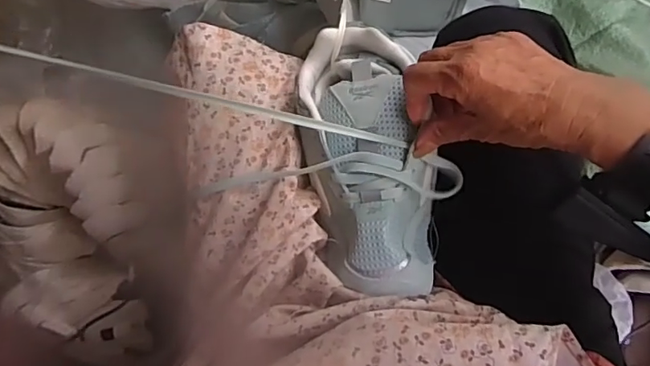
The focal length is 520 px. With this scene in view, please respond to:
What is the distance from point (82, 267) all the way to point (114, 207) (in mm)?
142

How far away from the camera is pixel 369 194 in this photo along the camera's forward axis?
38.9cm

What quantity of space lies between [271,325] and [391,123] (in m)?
0.175

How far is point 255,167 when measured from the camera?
41.9 centimetres

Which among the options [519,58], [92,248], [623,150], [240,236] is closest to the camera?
[623,150]

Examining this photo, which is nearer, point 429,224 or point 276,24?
point 429,224

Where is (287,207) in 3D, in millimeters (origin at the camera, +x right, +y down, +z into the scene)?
(-27, 18, 399)

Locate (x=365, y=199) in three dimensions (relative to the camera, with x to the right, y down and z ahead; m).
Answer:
(0.032, 0.013, 0.389)

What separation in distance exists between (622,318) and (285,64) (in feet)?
1.689

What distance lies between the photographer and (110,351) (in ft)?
2.504

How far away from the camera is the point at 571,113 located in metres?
0.294

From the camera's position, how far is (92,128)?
30.59 inches

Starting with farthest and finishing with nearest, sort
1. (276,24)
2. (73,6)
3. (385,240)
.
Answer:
(73,6), (276,24), (385,240)

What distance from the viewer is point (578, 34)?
0.709 m

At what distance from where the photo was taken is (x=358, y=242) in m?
0.391

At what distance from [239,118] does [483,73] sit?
19.8 cm

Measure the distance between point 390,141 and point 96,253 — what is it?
0.627 m

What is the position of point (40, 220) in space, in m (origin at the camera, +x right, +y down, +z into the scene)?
(-0.417, 0.055, 0.812)

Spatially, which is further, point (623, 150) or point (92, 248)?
point (92, 248)

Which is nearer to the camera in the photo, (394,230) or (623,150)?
(623,150)

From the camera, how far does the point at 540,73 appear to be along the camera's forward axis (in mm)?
309

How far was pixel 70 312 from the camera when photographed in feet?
2.551

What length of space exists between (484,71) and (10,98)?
68.7 cm
